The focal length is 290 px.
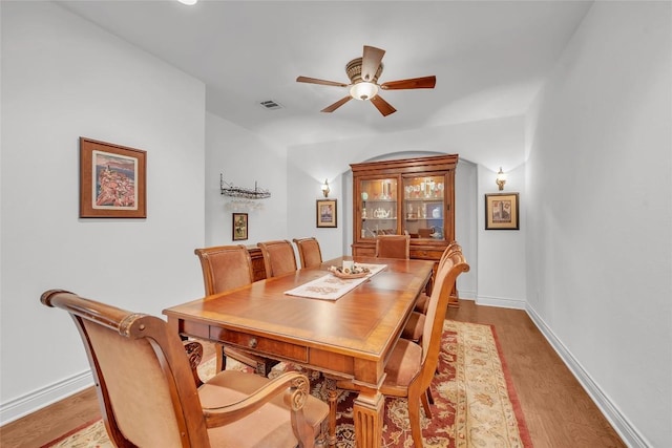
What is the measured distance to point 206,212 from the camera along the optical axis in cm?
379

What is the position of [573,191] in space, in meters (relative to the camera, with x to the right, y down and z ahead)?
(1.91, -0.26, 2.29)

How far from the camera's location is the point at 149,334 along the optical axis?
0.62 m

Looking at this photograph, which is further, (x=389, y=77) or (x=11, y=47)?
(x=389, y=77)

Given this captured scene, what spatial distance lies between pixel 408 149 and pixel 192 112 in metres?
3.12

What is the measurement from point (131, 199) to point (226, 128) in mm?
2086

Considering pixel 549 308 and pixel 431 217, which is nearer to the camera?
pixel 549 308

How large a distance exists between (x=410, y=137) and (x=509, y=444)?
156 inches

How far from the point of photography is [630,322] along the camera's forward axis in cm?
157

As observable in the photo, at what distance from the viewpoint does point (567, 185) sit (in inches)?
95.2

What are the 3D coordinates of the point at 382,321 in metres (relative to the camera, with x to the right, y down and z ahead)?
(0.21, 0.45, 1.31)

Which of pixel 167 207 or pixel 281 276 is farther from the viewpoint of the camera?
pixel 167 207

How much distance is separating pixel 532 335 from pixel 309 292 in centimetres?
266

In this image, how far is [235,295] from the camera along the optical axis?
176 cm

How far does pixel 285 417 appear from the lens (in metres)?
1.08

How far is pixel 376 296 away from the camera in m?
1.70

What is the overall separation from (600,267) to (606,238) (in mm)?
208

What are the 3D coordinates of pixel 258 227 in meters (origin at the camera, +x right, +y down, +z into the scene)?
(-1.29, 0.05, 4.76)

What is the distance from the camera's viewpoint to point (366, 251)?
4609 millimetres

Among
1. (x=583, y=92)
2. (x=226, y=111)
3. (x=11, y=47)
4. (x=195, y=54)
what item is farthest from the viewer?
(x=226, y=111)

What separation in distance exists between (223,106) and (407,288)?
3267 millimetres

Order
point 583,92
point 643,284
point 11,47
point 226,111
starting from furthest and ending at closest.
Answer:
point 226,111
point 583,92
point 11,47
point 643,284

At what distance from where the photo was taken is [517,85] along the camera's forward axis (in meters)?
3.10
